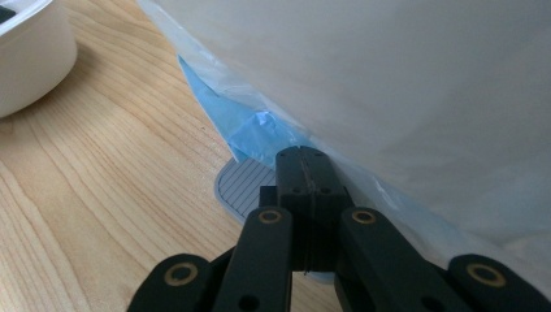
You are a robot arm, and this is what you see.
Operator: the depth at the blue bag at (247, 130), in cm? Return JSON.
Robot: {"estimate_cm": 13.4}
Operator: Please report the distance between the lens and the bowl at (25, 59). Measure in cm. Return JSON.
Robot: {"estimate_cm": 15.1}
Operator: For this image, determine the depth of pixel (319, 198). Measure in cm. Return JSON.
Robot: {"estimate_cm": 7.8}
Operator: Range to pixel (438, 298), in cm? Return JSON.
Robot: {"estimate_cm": 4.7}
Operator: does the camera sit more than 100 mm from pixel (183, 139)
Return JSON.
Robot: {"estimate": true}
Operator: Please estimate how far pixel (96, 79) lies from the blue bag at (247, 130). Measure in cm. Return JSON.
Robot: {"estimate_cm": 13.3}
